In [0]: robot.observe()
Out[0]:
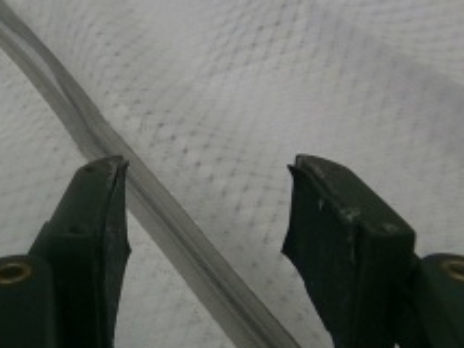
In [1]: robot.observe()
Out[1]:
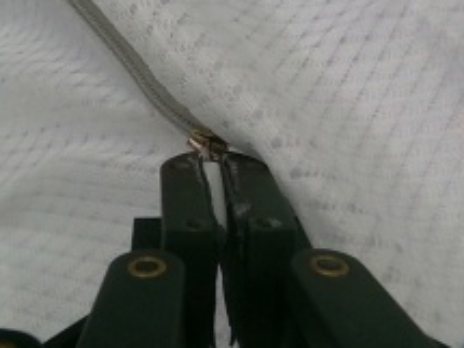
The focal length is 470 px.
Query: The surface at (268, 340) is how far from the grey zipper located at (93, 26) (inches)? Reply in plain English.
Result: Going straight from the grey zipper located at (93, 26) to the surface at (268, 340) covers 3.9in.
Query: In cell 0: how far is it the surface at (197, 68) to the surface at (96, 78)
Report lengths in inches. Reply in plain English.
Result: The Euclidean distance from the surface at (197, 68) to the surface at (96, 78) measures 1.6in.
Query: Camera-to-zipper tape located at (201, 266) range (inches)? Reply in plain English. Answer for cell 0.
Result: Relative to the camera, the zipper tape located at (201, 266) sits at a depth of 6.1in.
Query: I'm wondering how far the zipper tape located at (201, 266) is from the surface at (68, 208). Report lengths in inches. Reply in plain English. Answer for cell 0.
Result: Going straight from the surface at (68, 208) to the zipper tape located at (201, 266) covers 3.2in.
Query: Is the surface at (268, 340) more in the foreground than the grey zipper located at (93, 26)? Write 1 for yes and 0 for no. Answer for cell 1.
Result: 1
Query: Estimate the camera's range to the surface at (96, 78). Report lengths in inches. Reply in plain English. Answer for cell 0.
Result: The depth of the surface at (96, 78) is 6.9in.
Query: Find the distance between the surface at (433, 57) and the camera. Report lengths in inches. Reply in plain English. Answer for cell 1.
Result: From the lens, the surface at (433, 57) is about 5.4in away.
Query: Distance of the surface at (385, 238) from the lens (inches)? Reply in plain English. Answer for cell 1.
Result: The surface at (385, 238) lies at roughly 4.4in from the camera.
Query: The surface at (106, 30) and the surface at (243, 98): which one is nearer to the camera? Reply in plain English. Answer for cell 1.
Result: The surface at (106, 30) and the surface at (243, 98) differ in depth, and the closer of them is the surface at (243, 98).
